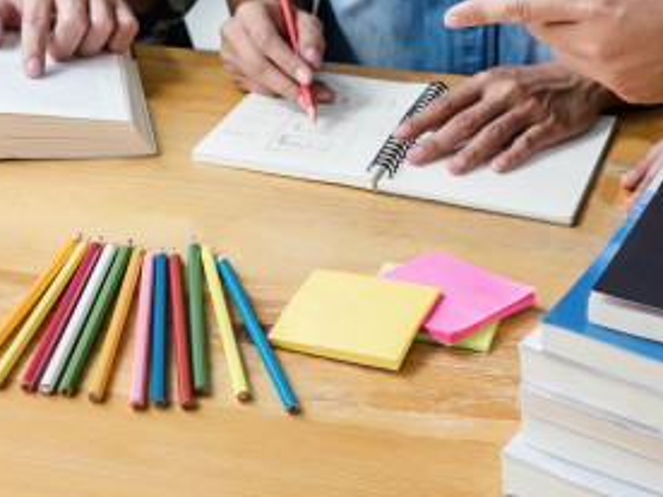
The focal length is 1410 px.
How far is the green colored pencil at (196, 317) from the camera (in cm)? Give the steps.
Opposite edges: (192, 240), (200, 395)
Physical size parallel to the image plane ≈ 11.1 cm
Apparent size = √((200 − 192)² + (395 − 240)²) = 155 px
Distance = focal length × physical size ÷ apparent size = 1410 × 11.1 ÷ 155 = 101.0 cm
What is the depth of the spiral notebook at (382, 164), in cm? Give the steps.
Opposite edges: (233, 106), (598, 170)
Physical size parallel to the image plane ≈ 32.7 cm
Apparent size = √((598 − 233)² + (170 − 106)²) = 371 px
Distance = focal length × physical size ÷ apparent size = 1410 × 32.7 ÷ 371 = 124.3 cm
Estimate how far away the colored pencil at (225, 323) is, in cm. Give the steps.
Opposite edges: (202, 243), (245, 402)
Physical size parallel to the image plane ≈ 11.7 cm
Apparent size = √((245 − 202)² + (402 − 243)²) = 165 px
Distance = focal length × physical size ÷ apparent size = 1410 × 11.7 ÷ 165 = 100.0 cm
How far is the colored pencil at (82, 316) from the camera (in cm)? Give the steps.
Opposite edges: (113, 243), (43, 393)
Physical size parallel to the image plane ≈ 11.8 cm
Apparent size = √((113 − 43)² + (393 − 243)²) = 166 px
Distance = focal length × physical size ÷ apparent size = 1410 × 11.8 ÷ 166 = 100.2 cm
